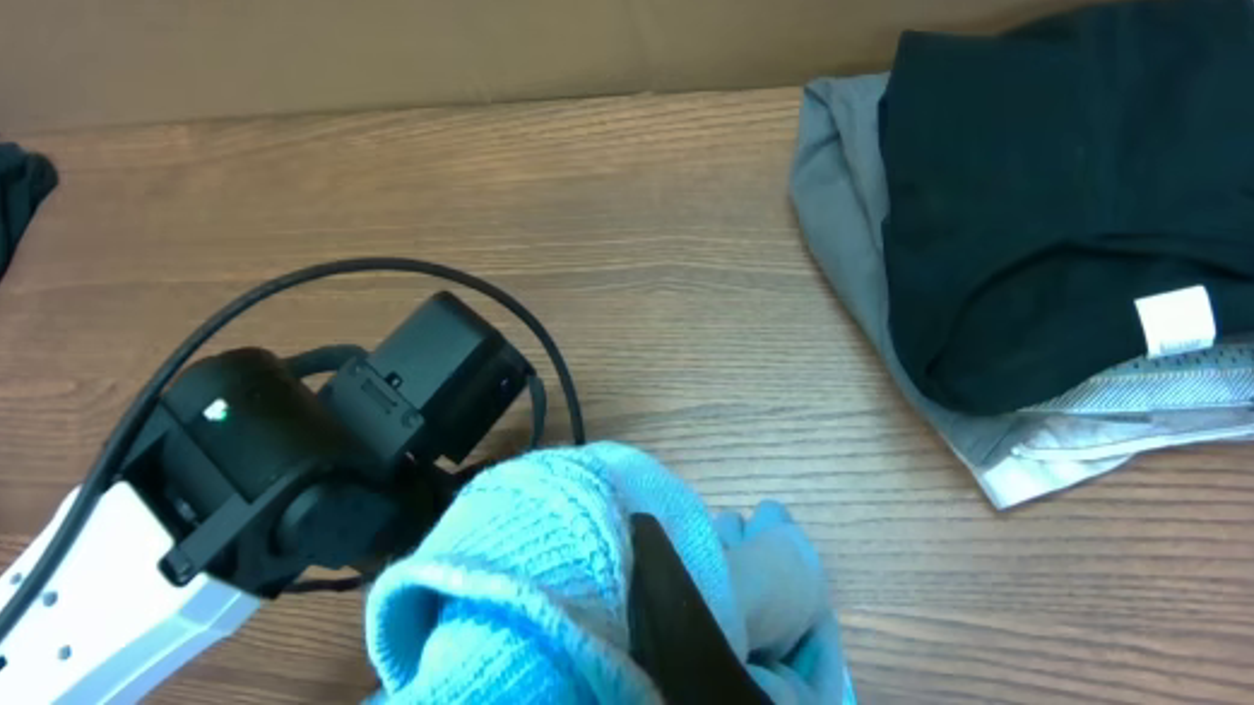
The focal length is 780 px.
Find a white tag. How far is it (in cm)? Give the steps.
Position in the image: (1175, 311)
Endpoints: (1170, 291), (1184, 352)
Size in pixels = sqrt((1184 - 1170)^2 + (352 - 291)^2) = 63 px
Physical size ≈ 2.8 cm
Depth = focal length * physical size / size in pixels = 780 * 2.8 / 63 = 34.7 cm
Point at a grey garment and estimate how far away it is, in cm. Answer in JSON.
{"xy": [1250, 381], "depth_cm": 39.2}
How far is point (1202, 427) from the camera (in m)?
0.420
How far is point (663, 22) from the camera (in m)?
0.572
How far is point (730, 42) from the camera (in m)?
0.586
